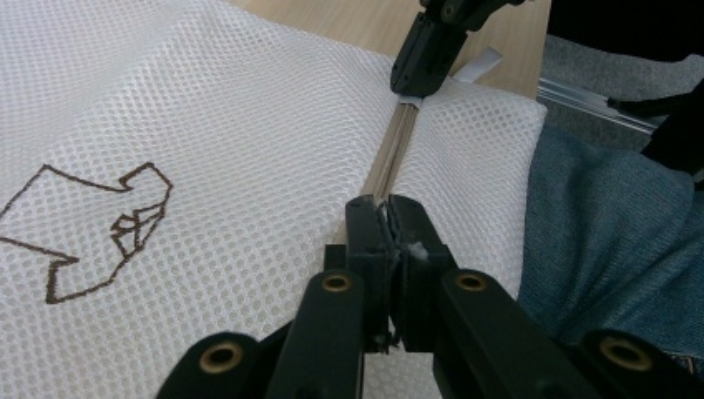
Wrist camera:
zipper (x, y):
(391, 158)
